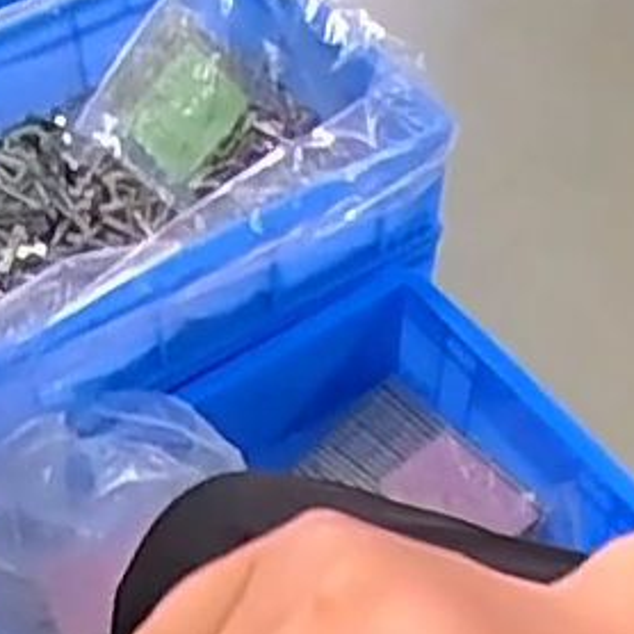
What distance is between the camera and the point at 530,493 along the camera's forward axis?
912mm

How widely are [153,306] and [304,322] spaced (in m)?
0.145

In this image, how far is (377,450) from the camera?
3.165 feet

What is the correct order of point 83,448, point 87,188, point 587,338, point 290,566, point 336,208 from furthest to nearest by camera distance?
point 587,338, point 87,188, point 336,208, point 83,448, point 290,566

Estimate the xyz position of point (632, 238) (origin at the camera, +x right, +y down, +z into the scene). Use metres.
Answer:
(0.351, -0.087, 1.487)

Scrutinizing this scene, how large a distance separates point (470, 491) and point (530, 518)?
45mm

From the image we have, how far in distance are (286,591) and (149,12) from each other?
2.652 ft

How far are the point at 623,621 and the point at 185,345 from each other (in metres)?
0.687

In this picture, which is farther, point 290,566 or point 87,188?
point 87,188

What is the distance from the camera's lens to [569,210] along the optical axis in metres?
1.493

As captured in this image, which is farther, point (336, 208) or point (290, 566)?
point (336, 208)

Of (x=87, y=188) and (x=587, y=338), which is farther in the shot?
(x=587, y=338)

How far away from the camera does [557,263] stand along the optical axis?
1525 millimetres

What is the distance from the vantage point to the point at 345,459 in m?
0.944

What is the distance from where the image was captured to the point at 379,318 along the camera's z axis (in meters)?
0.978

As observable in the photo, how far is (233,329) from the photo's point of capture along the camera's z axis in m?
0.917

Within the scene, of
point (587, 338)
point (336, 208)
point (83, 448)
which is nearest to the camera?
point (83, 448)

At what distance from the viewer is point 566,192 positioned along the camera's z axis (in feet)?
4.890

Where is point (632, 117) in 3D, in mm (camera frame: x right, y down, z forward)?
(335, -212, 1419)

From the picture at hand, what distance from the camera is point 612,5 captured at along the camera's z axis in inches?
56.45

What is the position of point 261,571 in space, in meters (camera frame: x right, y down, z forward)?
(-0.009, 0.042, 0.220)

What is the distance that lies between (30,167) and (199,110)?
13.1cm

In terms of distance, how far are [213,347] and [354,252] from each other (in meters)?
0.122
